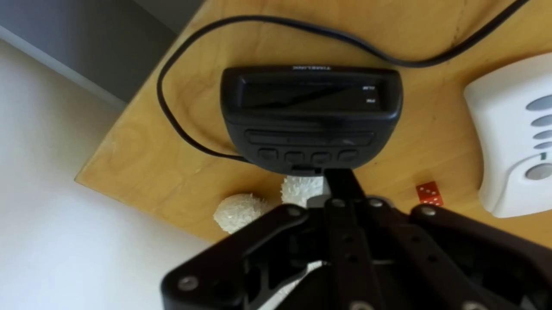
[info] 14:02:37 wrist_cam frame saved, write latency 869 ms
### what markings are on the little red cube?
white dots

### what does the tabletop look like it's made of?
it looks like it's made of light-coloured wood.

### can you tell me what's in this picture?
a black gripper reaches over a tabletop holding a black device with a display and a cord, a white device with grey buttons, a red die and a couple of bumpy white objects.

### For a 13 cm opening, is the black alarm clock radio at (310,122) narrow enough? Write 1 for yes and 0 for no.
1

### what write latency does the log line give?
the write latency is 869 ms.

